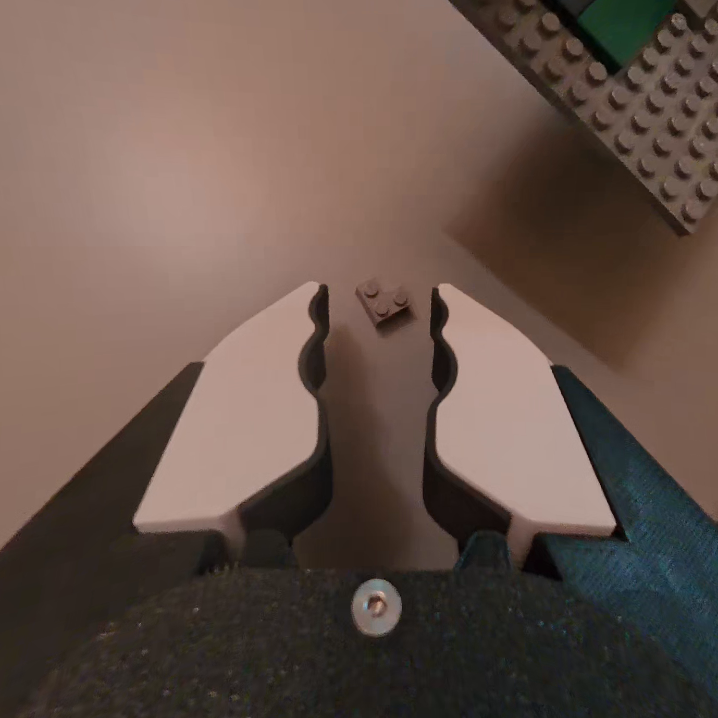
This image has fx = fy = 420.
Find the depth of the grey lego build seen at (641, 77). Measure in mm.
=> 93 mm
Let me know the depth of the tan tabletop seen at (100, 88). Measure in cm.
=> 16.5 cm
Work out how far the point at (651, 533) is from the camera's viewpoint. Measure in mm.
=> 62 mm
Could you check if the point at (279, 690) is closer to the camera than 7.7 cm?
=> yes
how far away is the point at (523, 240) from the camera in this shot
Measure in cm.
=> 17.2 cm
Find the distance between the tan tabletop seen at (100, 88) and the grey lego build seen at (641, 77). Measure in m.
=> 0.191 m
